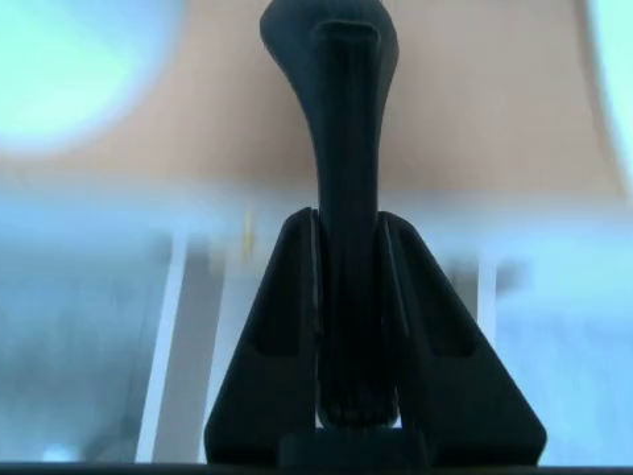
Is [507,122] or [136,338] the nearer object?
[507,122]

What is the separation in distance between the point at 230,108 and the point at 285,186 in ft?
0.18

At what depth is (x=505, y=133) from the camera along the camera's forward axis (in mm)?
213

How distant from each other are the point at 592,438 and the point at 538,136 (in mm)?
939

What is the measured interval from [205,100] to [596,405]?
1005 mm

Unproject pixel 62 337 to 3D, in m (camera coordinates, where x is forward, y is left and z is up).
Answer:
(1.057, 0.621, -0.244)

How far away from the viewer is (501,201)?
0.21 metres

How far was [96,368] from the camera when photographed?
3.377ft

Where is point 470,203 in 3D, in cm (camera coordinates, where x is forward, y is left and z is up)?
(21.1, -7.5, 1.6)

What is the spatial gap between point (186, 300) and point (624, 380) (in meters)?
0.90

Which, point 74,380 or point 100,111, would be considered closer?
point 100,111

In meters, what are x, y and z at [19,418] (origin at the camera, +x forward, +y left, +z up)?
(1.043, 0.719, -0.439)

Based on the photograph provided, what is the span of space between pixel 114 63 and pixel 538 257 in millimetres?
315

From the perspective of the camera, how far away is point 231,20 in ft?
0.80

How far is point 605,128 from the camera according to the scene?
20.4 cm

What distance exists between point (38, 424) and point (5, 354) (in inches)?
7.61

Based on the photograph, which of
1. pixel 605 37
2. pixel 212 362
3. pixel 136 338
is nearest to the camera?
pixel 605 37

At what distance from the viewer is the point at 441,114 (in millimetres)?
220

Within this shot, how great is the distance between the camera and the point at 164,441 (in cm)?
46.8

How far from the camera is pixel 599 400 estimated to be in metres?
0.89

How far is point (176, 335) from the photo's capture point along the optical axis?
0.48 m

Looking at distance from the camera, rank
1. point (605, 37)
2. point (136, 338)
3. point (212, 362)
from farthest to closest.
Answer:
point (136, 338) > point (212, 362) > point (605, 37)

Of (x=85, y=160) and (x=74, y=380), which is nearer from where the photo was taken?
(x=85, y=160)
